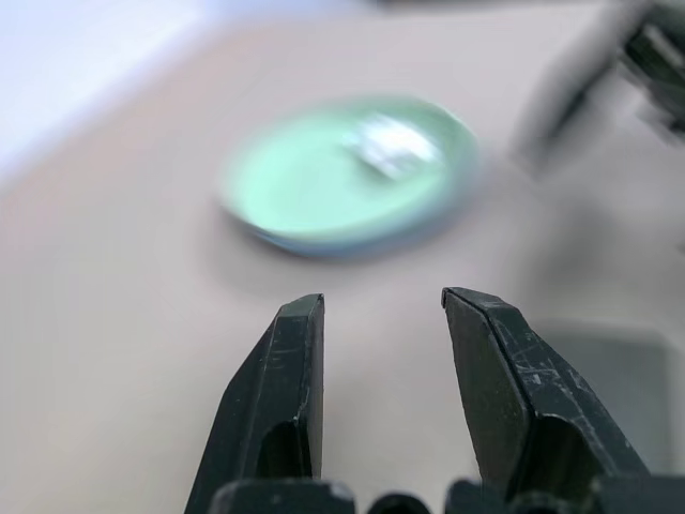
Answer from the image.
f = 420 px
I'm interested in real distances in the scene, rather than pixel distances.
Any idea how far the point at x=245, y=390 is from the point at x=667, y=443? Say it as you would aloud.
two hundred seven millimetres
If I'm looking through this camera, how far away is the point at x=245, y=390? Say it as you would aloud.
sixty-seven millimetres
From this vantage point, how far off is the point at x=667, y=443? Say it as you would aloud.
one hundred eighty-three millimetres
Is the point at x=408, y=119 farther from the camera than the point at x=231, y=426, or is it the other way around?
the point at x=408, y=119
